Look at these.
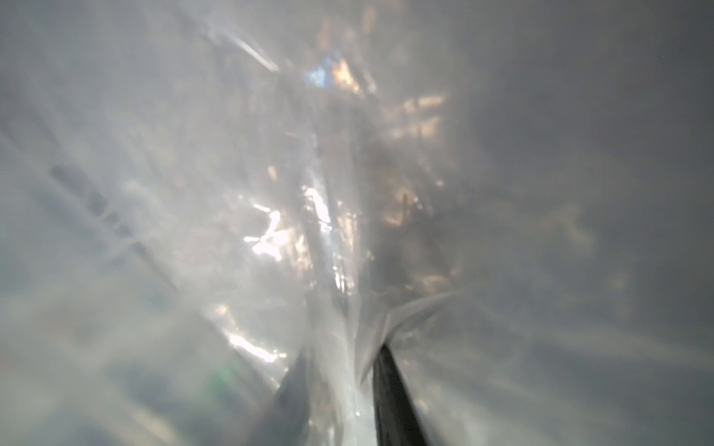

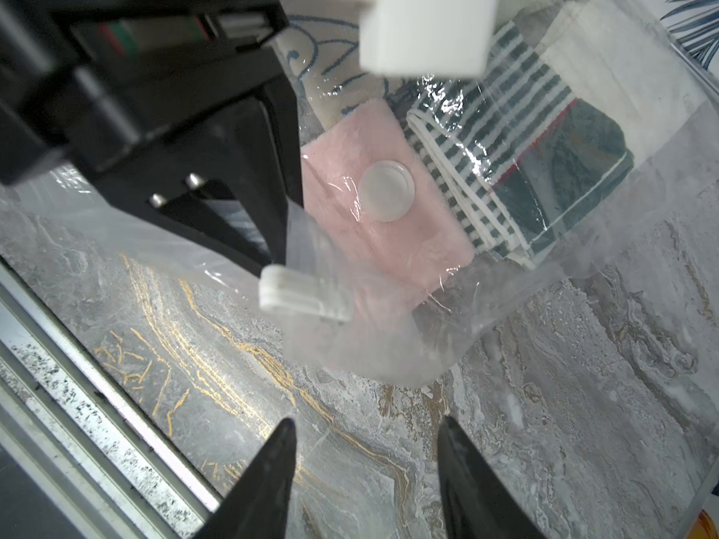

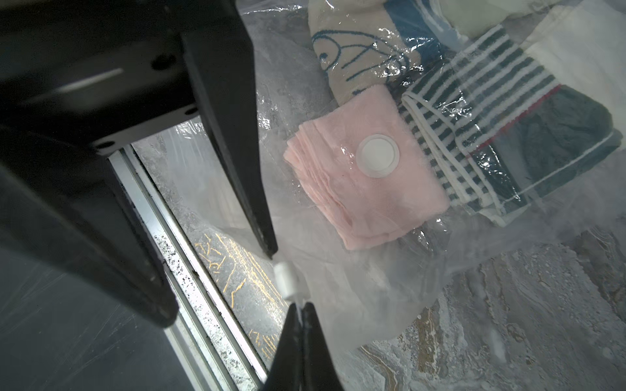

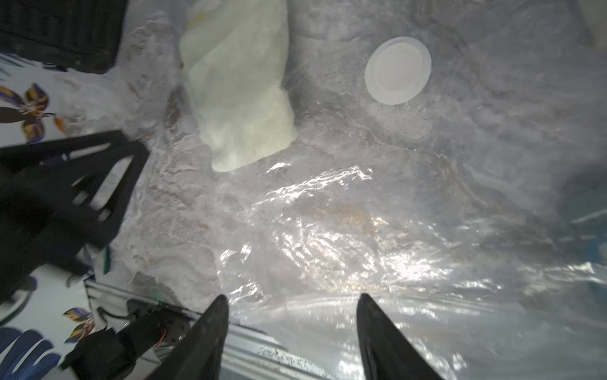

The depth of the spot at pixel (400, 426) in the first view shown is 0.059 m.
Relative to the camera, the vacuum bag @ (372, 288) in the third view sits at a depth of 0.292 m.
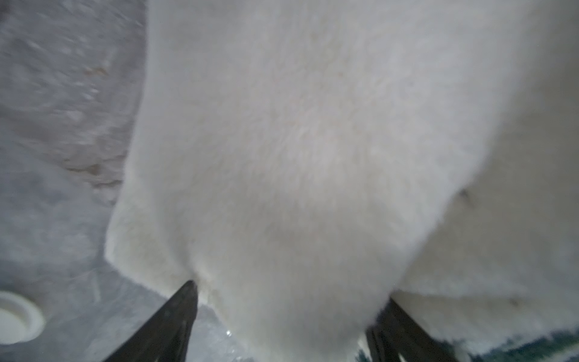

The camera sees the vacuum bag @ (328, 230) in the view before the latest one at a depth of 0.287 m.
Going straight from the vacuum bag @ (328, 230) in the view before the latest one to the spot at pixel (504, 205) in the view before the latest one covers 0.186 m.
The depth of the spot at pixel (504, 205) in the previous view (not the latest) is 0.213 m.
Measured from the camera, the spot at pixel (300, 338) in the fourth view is 0.326 m away.
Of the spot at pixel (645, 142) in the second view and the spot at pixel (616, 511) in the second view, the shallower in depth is the spot at pixel (616, 511) in the second view.
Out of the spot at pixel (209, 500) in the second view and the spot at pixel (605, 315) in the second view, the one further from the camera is the spot at pixel (605, 315) in the second view.
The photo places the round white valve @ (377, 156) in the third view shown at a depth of 0.287 m.
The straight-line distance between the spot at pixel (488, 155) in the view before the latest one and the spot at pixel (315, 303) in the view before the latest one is 0.268 m.
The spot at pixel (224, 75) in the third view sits 0.069 m from the camera.
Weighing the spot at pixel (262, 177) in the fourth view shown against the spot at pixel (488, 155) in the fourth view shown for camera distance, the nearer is the spot at pixel (488, 155) in the fourth view shown.
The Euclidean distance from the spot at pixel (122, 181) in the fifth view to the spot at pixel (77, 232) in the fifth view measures 0.062 m.
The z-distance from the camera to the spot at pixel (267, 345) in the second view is 0.298 m.
